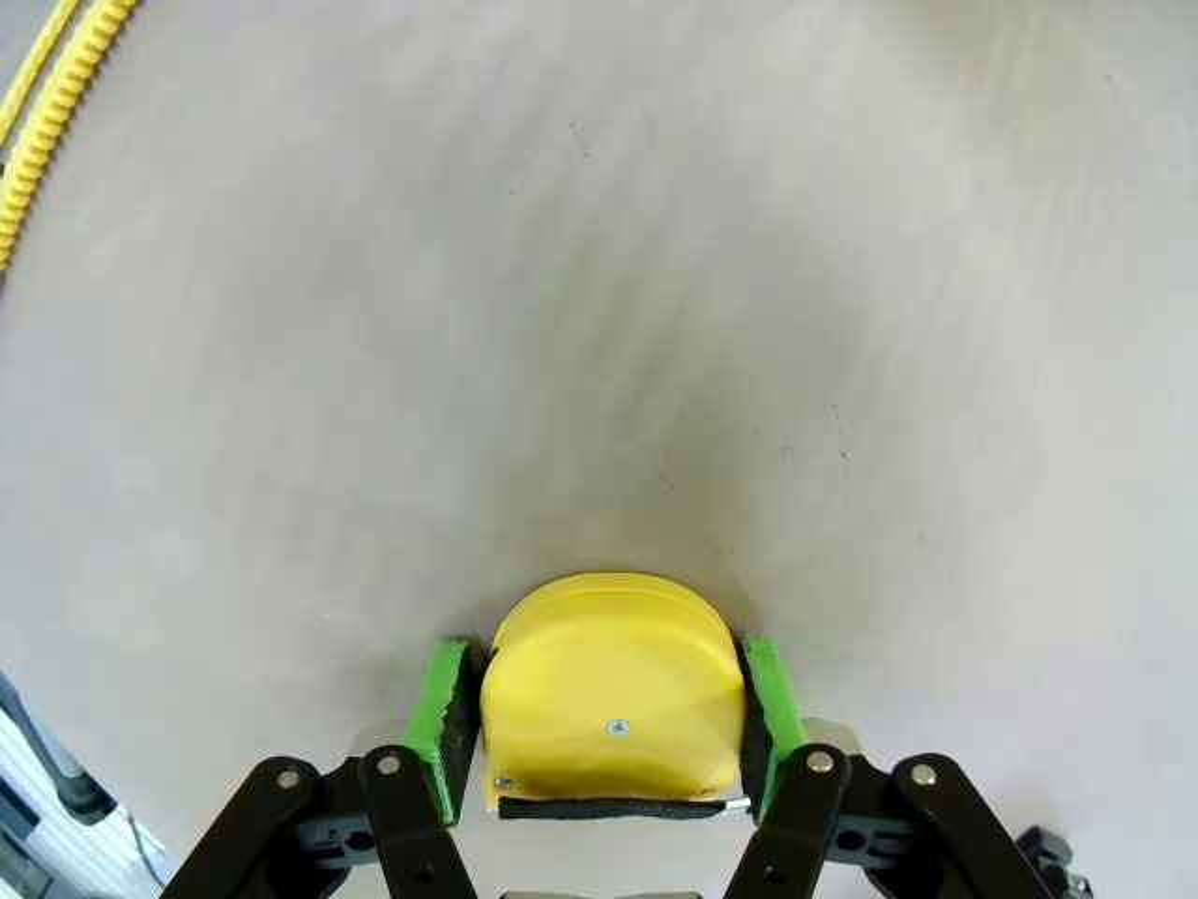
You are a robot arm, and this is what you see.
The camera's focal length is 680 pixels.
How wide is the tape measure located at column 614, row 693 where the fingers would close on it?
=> Approx. 4.9 centimeters
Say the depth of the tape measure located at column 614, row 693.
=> Approx. 12.1 centimeters
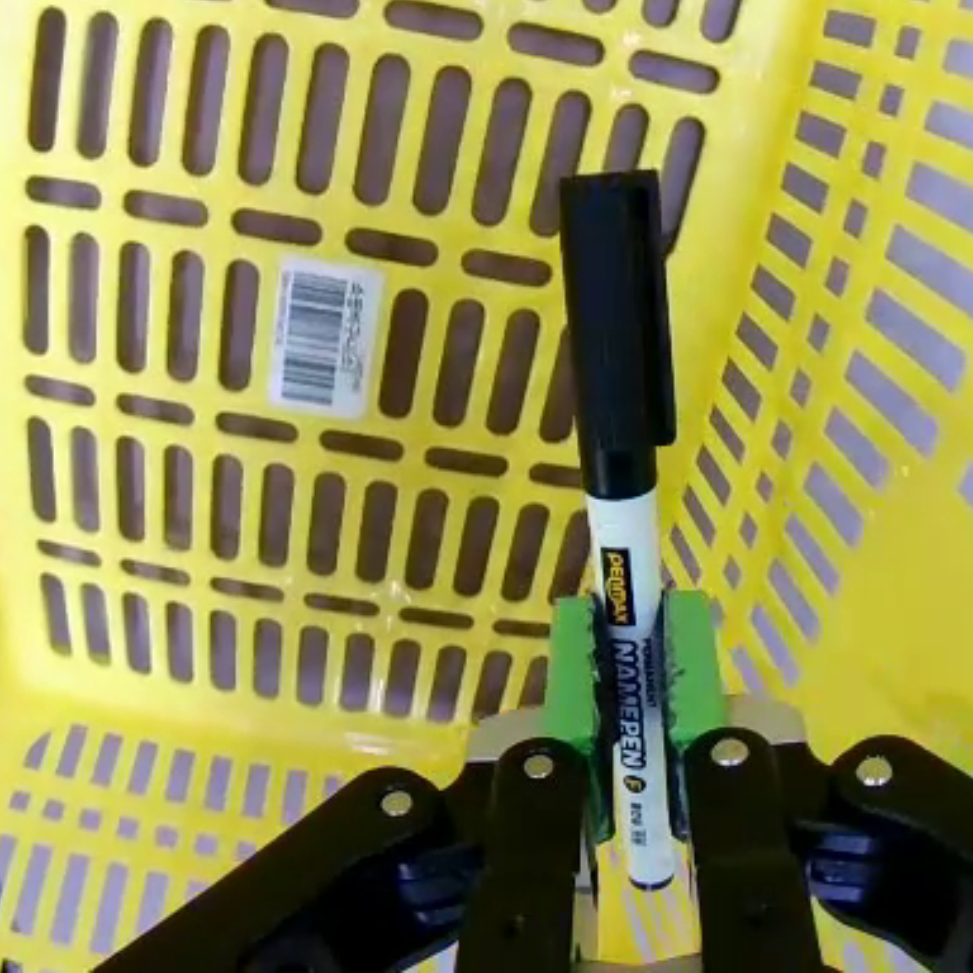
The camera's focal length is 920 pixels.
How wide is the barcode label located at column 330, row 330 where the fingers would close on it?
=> Approx. 2.3 centimeters
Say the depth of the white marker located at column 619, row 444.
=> Approx. 13.5 centimeters
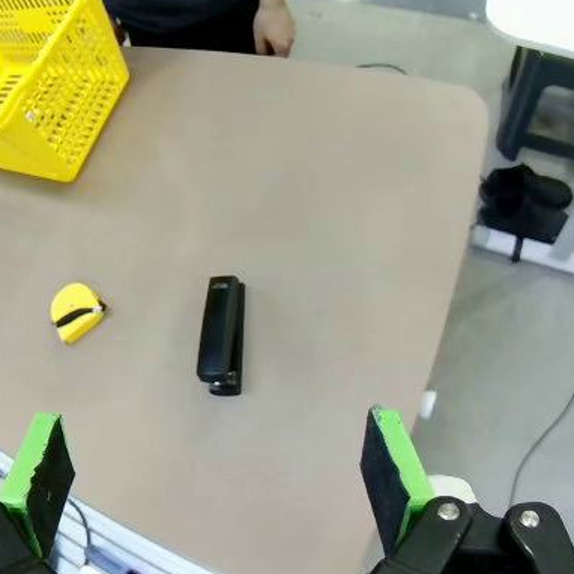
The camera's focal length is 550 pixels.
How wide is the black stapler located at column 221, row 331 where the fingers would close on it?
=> Approx. 4.1 centimeters
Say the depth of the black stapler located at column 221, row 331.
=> Approx. 52.6 centimeters
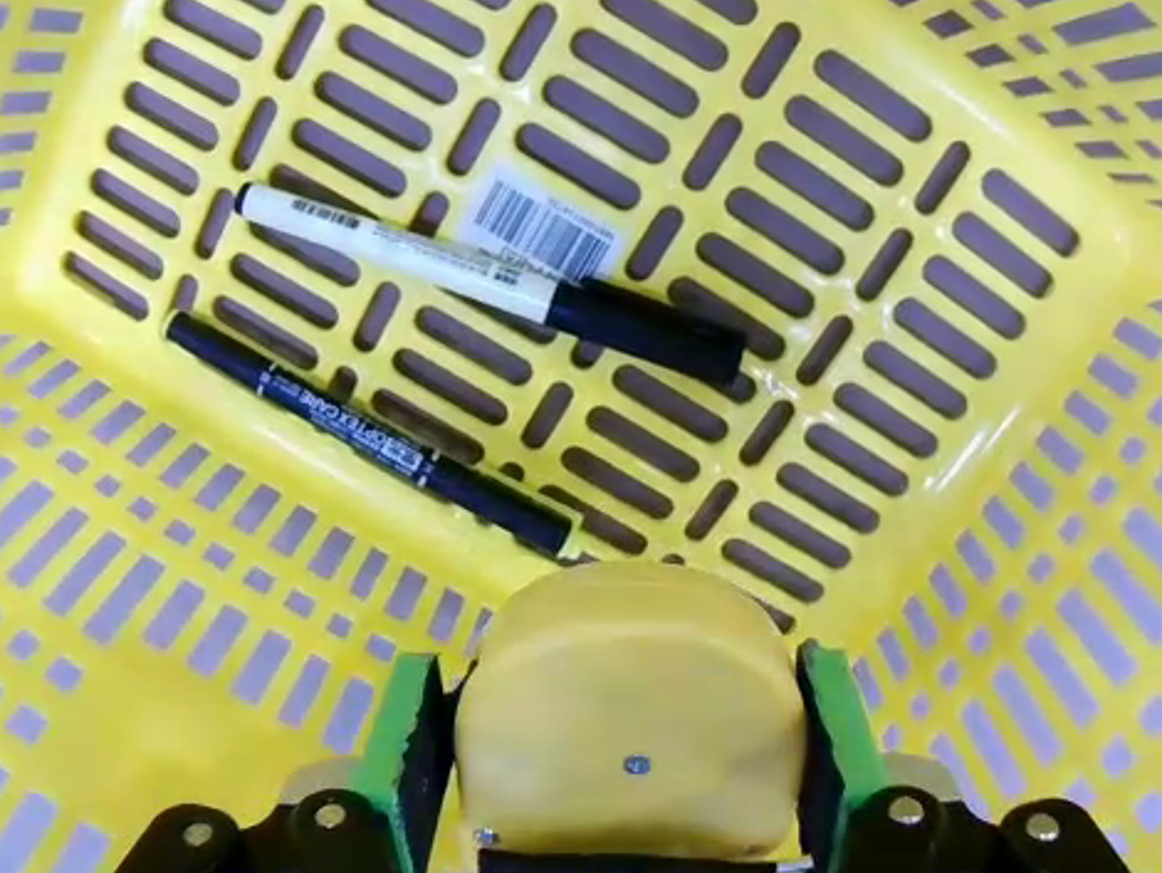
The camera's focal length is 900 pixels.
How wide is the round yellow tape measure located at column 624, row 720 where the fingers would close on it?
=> Approx. 4.9 centimeters
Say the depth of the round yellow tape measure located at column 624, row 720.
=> Approx. 12.1 centimeters
